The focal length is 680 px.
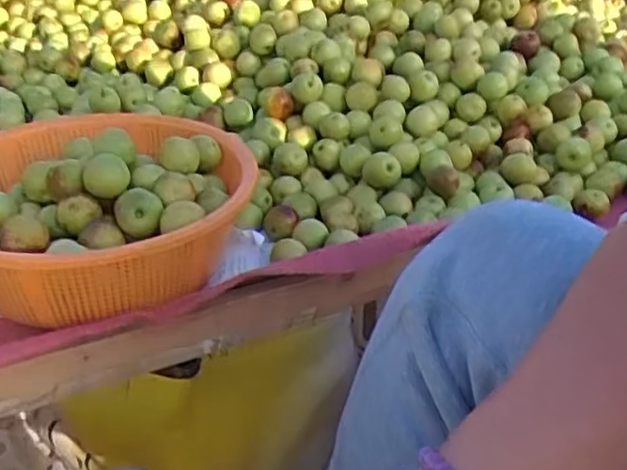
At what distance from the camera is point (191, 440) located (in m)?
0.675

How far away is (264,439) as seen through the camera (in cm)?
71.5

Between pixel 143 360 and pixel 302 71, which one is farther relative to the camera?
pixel 302 71

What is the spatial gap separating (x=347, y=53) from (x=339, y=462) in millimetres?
514

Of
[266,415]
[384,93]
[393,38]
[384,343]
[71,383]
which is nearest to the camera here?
[384,343]

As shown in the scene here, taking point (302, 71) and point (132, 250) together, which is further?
point (302, 71)

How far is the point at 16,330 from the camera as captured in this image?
1.695 ft

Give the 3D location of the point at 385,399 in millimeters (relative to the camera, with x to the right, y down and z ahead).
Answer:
(45, 103, 428)

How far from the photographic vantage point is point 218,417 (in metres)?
0.671

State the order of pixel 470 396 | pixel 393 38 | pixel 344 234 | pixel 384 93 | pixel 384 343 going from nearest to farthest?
1. pixel 470 396
2. pixel 384 343
3. pixel 344 234
4. pixel 384 93
5. pixel 393 38

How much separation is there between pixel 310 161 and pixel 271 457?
320 mm

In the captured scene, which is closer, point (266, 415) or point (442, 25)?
point (266, 415)

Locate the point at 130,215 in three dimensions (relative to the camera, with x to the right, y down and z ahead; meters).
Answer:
(-0.137, -0.014, 0.506)

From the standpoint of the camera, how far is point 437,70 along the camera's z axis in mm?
803

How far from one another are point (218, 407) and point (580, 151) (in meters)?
0.458

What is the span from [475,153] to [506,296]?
0.373m

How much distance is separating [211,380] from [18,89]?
0.443m

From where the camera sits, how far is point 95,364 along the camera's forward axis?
1.611 ft

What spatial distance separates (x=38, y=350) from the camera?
0.453 m

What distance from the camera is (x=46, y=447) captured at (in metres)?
0.798

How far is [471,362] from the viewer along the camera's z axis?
38.3 cm

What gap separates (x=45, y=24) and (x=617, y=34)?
31.76 inches

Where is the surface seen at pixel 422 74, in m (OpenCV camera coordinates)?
(0.125, -0.184, 0.785)
